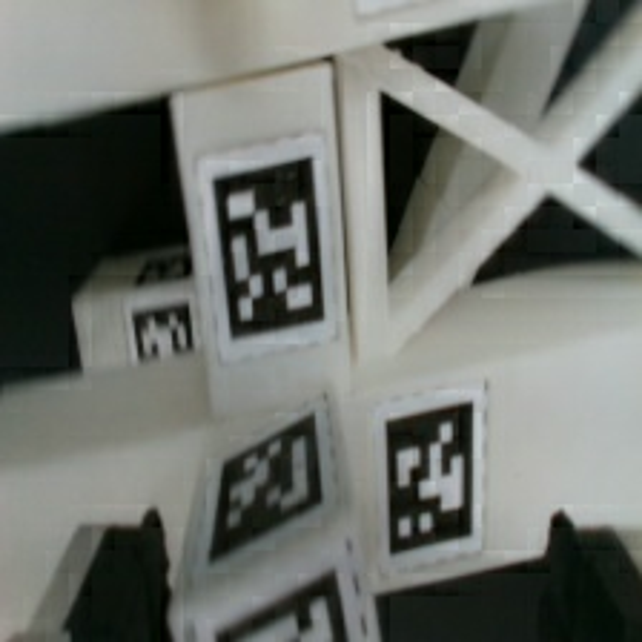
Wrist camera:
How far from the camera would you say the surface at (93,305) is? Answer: 6.3 in.
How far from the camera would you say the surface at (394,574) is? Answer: 4.3 in.
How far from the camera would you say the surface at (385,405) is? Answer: 4.0 in.
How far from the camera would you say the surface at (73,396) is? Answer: 4.3 in.
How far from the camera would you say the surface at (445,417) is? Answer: 4.0 in.
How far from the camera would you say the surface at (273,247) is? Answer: 3.6 in.
